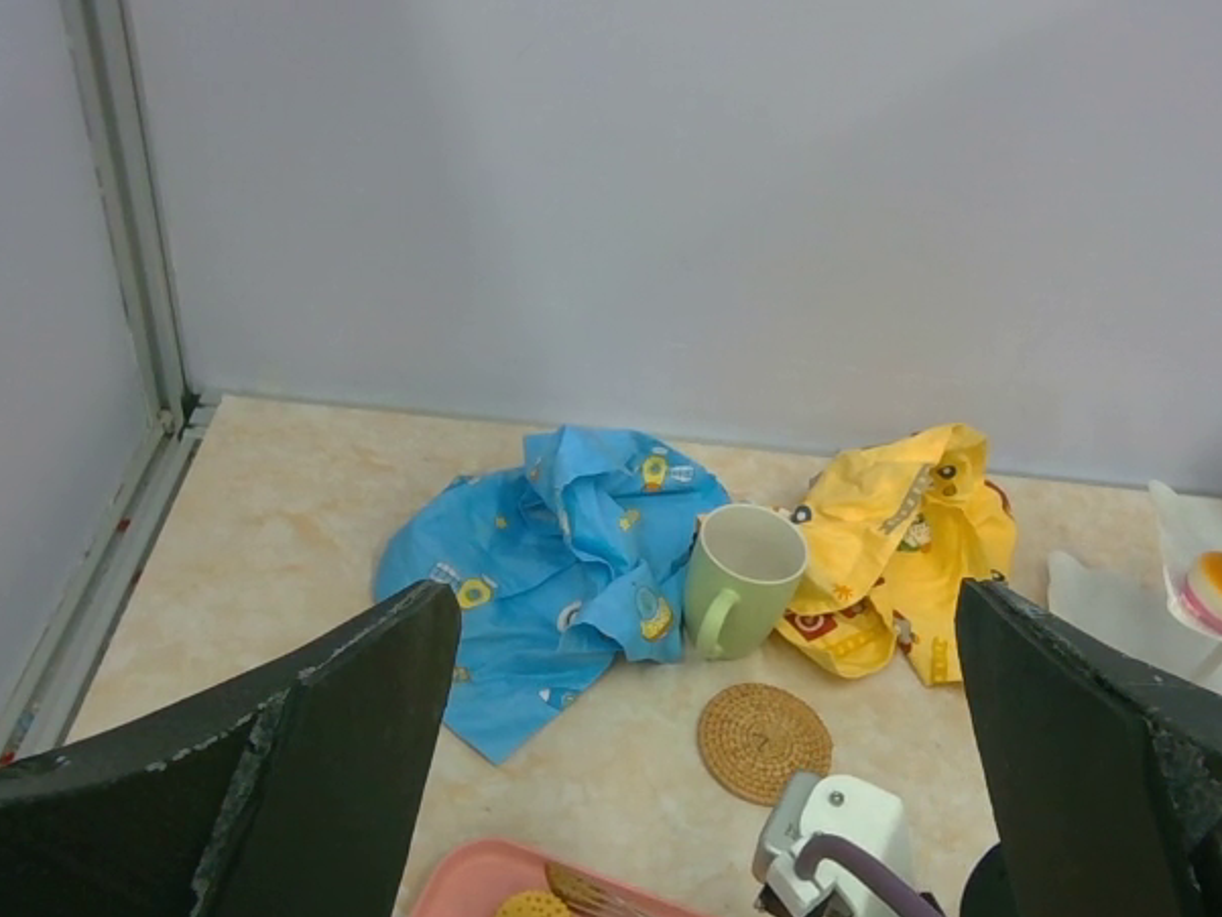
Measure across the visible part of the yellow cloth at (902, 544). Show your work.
Actual span ≈ 19.6 cm
Endpoints: (888, 661), (916, 435)
Apparent span = √((916 − 888)² + (661 − 435)²) = 228 px
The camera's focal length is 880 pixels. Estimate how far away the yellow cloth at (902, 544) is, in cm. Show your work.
Depth = focal length × actual span ÷ apparent span = 880 × 19.6 ÷ 228 = 75.6 cm
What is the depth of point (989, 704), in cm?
13.2
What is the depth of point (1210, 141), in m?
0.765
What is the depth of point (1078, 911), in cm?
10.1
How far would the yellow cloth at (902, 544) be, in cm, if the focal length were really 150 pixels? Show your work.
Depth = focal length × actual span ÷ apparent span = 150 × 19.6 ÷ 228 = 12.9 cm
